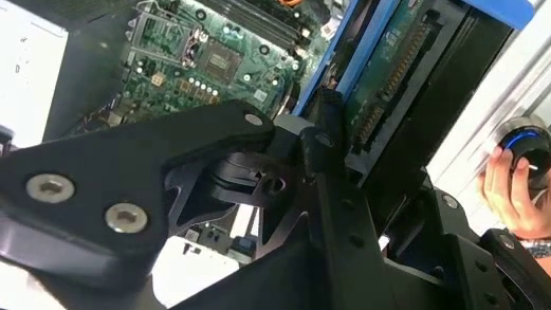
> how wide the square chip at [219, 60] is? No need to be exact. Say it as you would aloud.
forty-one millimetres
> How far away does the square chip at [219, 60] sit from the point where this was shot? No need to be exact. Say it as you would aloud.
four hundred seventy millimetres
